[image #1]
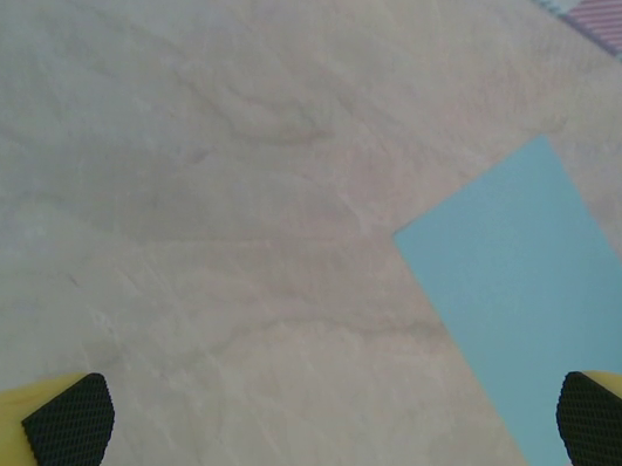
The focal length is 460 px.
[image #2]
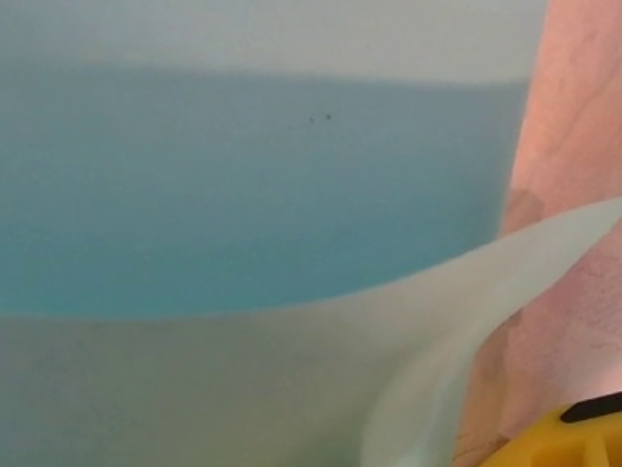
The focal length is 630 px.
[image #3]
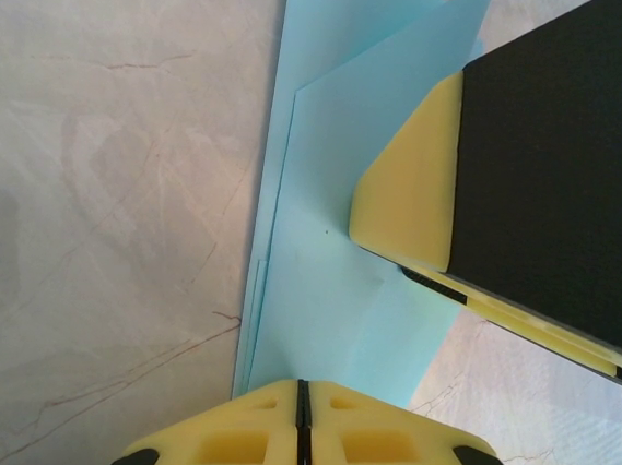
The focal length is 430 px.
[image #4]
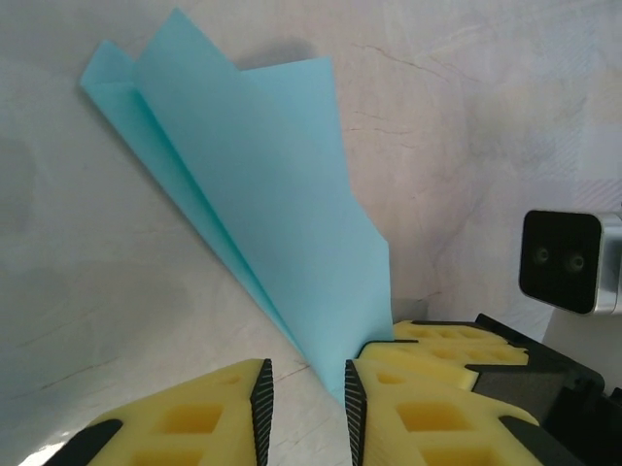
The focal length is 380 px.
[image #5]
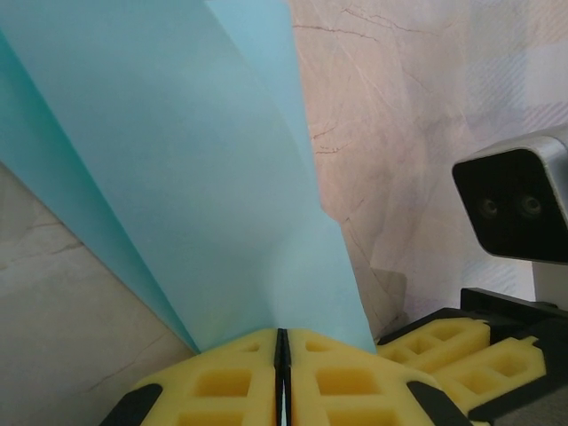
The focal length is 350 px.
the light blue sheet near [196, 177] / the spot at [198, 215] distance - 0.8 centimetres.
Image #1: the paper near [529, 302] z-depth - 32.2 centimetres.
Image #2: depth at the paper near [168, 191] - 5.8 centimetres.
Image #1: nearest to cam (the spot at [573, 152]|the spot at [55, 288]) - The spot at [55, 288].
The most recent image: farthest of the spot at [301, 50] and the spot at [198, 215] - The spot at [301, 50].
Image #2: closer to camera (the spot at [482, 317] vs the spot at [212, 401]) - The spot at [212, 401].
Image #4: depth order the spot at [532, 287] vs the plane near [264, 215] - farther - The spot at [532, 287].
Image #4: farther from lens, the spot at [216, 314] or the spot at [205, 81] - The spot at [216, 314].
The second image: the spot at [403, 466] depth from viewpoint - 9.8 centimetres.
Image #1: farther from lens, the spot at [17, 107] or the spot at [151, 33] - The spot at [151, 33].
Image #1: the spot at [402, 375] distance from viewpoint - 26.7 centimetres.
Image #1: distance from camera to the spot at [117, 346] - 21.3 centimetres.
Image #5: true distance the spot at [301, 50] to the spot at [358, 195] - 5.1 centimetres.
